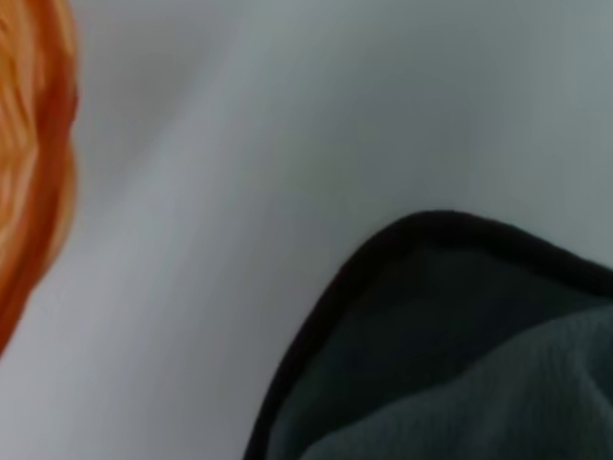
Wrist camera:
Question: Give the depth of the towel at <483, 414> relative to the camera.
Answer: 22.9 centimetres

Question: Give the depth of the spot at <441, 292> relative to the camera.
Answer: 28.0 centimetres

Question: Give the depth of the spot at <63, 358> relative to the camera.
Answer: 28.9 centimetres

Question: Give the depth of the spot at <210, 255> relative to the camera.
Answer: 28.9 centimetres

